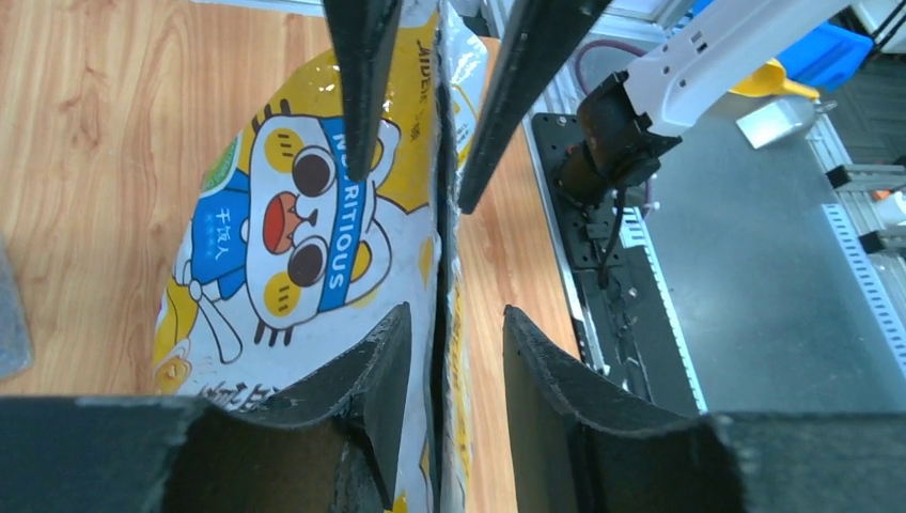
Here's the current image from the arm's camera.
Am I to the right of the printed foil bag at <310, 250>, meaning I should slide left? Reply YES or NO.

YES

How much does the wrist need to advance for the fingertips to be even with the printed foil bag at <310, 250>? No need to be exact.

7 centimetres

